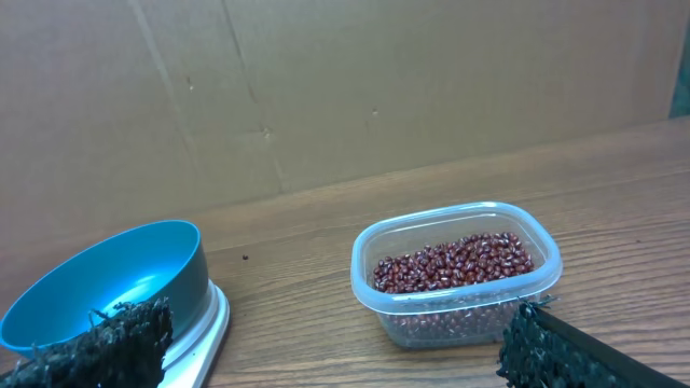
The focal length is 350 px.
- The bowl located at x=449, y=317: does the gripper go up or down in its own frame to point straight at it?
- Down.
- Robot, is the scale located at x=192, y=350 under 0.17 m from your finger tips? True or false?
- False.
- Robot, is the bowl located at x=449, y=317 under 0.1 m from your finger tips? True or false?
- False.
